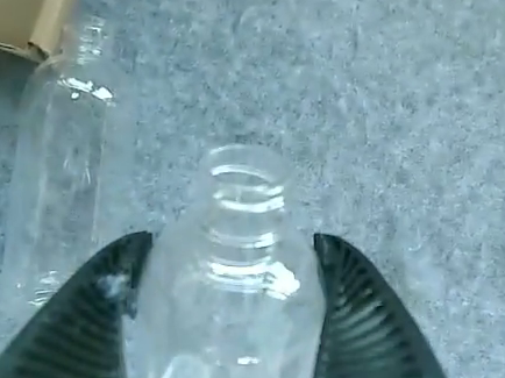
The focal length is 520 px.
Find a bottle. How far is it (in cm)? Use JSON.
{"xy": [76, 143], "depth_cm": 21.6}
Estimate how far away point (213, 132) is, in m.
0.230
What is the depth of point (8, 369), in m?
0.077
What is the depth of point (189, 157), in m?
0.227
